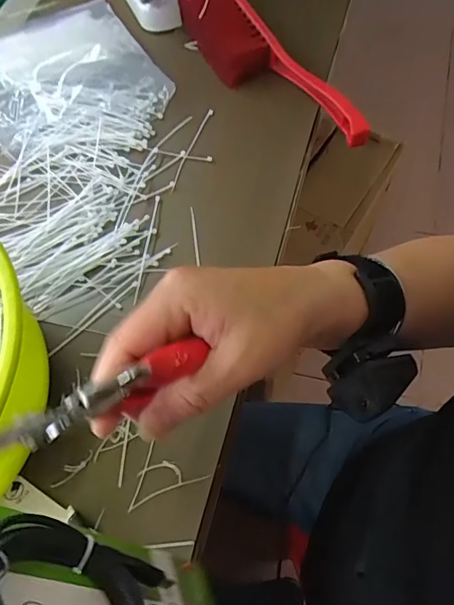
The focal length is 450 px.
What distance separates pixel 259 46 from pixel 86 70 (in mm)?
195

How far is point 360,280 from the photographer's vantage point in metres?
0.250

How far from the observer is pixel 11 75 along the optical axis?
0.520 meters

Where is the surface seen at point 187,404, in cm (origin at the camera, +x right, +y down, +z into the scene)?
(-1.8, 4.7, 20.2)

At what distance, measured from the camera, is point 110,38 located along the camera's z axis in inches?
21.25

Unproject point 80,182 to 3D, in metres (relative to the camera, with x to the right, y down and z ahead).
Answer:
(-0.147, -0.120, 0.468)

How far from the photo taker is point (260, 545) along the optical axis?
0.920m

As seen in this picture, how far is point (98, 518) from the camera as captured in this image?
315 mm

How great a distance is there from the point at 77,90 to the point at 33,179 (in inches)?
4.59

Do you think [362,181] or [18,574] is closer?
[18,574]

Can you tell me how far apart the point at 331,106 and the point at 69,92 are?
0.917 feet

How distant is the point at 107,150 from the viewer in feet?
1.587

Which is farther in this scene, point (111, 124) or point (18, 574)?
point (111, 124)

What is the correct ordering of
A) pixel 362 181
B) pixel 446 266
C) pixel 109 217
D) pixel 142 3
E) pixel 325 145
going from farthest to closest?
pixel 362 181
pixel 325 145
pixel 142 3
pixel 109 217
pixel 446 266

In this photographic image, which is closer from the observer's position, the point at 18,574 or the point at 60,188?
the point at 18,574

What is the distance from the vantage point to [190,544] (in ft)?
0.987

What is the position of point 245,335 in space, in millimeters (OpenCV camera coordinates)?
(9, 15, 203)

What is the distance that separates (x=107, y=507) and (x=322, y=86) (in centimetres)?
44.7

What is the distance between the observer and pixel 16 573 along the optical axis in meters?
0.174

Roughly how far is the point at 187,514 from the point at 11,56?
52.3 cm

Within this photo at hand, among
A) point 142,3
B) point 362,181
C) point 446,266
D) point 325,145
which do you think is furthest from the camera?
point 362,181

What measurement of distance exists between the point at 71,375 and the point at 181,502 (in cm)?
13.7

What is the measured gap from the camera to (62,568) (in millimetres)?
191
